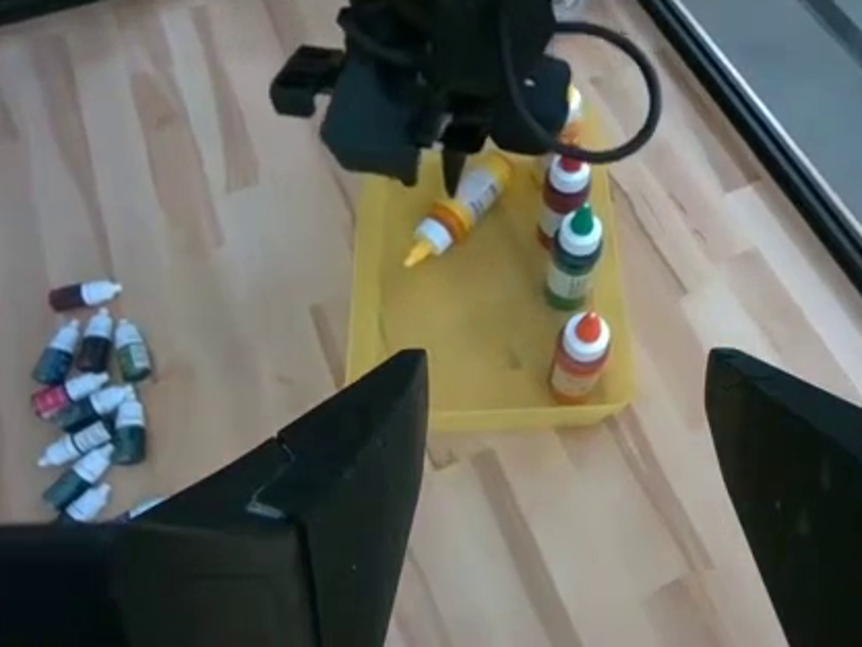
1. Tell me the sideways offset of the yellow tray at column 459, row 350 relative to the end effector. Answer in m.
Roughly 0.053 meters to the left.
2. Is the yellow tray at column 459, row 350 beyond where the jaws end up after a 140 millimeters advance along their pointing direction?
Yes.
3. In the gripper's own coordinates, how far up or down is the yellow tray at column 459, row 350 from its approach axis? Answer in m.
It's 0.178 meters down.
